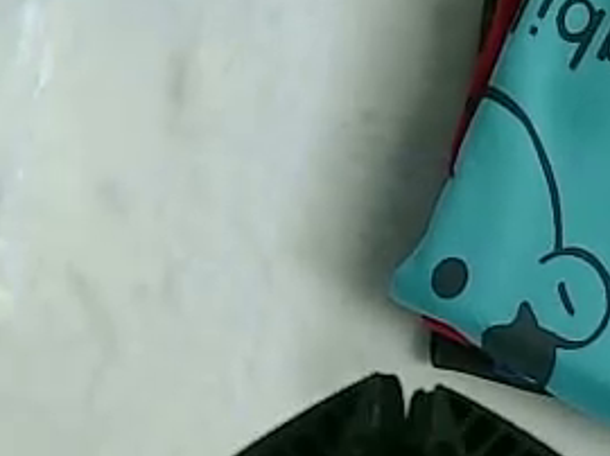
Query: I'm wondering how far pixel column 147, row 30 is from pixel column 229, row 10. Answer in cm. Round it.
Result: 3 centimeters
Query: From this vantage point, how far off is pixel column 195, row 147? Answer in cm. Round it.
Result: 33 centimeters
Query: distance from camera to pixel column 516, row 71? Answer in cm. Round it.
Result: 28 centimeters
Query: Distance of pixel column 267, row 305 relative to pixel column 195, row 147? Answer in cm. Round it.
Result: 5 centimeters
